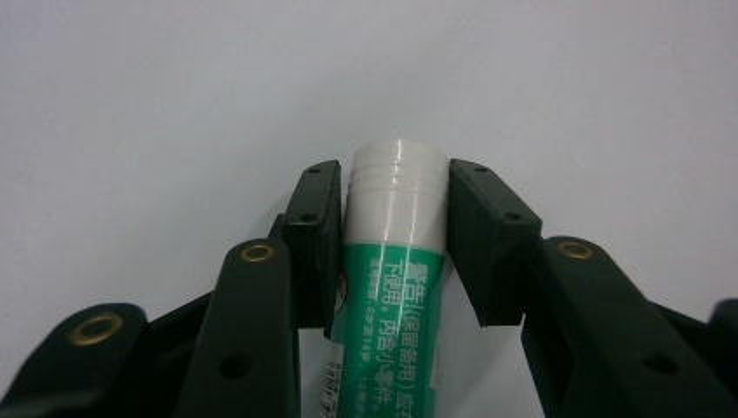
Seen from the camera, of the spot at (131,314) and the glue stick located at (395,262) the further one is the glue stick located at (395,262).
The picture puts the spot at (709,312) at a depth of 10 centimetres.
The straight-line distance between the glue stick located at (395,262) and the spot at (416,75) is 7 centimetres.
Taking depth into account, the spot at (676,323) and the spot at (131,314) are 9 centimetres apart.
Depth-wise, the spot at (667,283) exceeds the spot at (676,323) by 4 centimetres.
